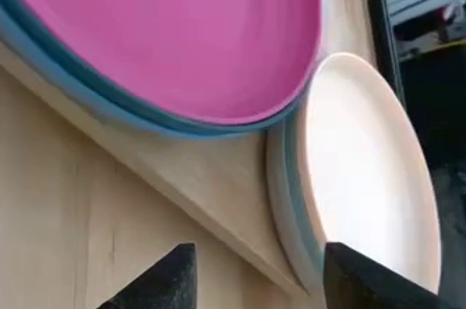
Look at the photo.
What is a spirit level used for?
A spirit level is used to check whether a surface is perfectly horizontal or vertical.
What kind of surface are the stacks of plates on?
A pale wooden surface
How much left-right adjustment before the fingers are lined up with the magenta plate at [156, 13]?
left by 3.9 cm
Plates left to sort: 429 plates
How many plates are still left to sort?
There are 429 plates left to sort.
wrist camera vertical offset from the tool axis to the magenta plate at [156, 13]
up by 5.6 cm
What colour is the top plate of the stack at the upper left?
It is a bright magenta pink.
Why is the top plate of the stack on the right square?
It isn't square; the top plate of the right-hand stack is round.
Compute the lateral displacement of the cream plate at [373, 187] from the center of the fingertips.
right by 9.7 cm
Quick one: gripper-relative move to the light blue plate at [45, 61], all three components?
left by 6.7 cm, up by 4.2 cm, forward by 5.0 cm
